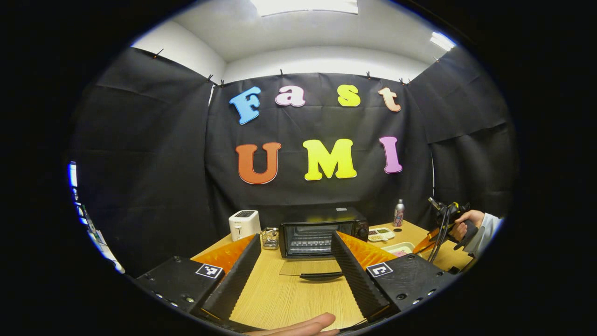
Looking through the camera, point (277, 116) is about 0.955 m away.
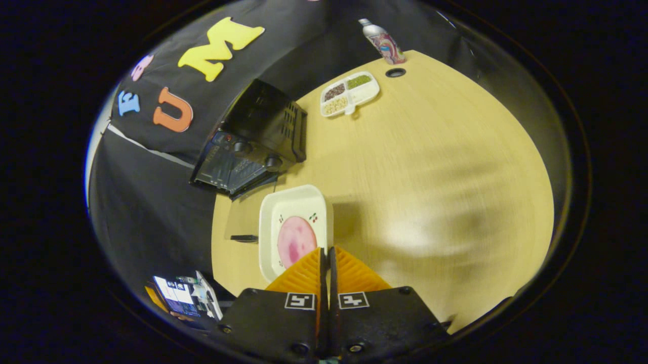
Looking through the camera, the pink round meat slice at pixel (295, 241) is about 0.178 m away.
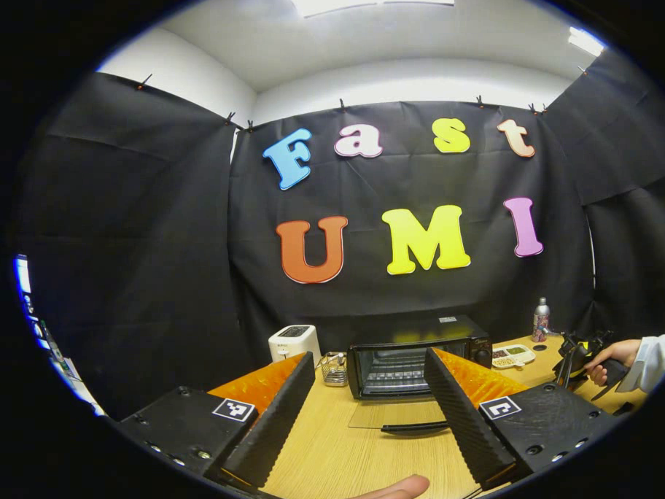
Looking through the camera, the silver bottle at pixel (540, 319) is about 0.485 m away.
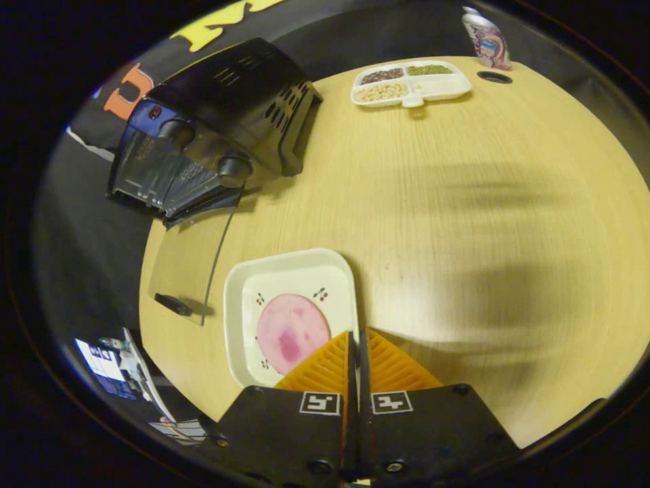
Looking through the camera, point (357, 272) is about 0.166 m away.
